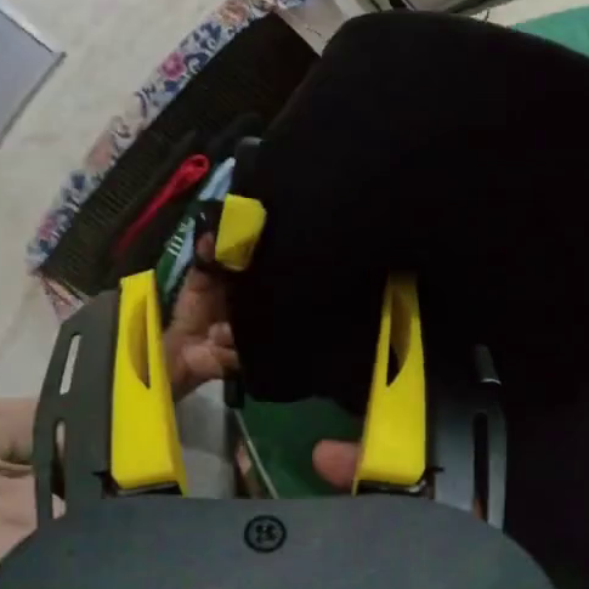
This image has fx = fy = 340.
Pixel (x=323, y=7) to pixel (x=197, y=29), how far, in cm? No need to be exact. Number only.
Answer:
68
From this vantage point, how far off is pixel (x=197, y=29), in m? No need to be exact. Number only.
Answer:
1.13
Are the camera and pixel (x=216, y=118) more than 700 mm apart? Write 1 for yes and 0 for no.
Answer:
1
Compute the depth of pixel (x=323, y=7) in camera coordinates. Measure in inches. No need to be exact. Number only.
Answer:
53
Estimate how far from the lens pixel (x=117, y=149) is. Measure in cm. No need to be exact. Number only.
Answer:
119
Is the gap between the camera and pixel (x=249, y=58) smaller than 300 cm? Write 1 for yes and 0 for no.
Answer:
1
